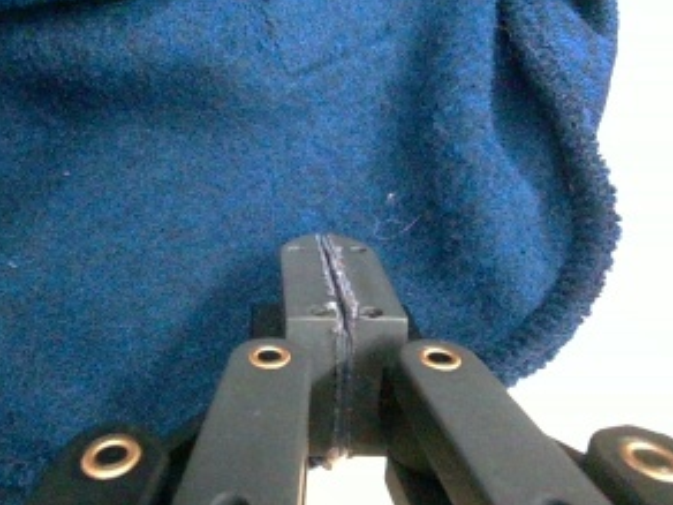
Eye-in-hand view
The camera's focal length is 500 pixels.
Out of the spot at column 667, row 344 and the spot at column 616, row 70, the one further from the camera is the spot at column 616, row 70.
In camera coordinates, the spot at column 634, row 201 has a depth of sixteen centimetres.
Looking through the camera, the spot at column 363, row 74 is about fourteen centimetres away.
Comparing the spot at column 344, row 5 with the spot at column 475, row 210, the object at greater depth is the spot at column 344, row 5.
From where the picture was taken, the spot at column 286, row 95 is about twelve centimetres away.
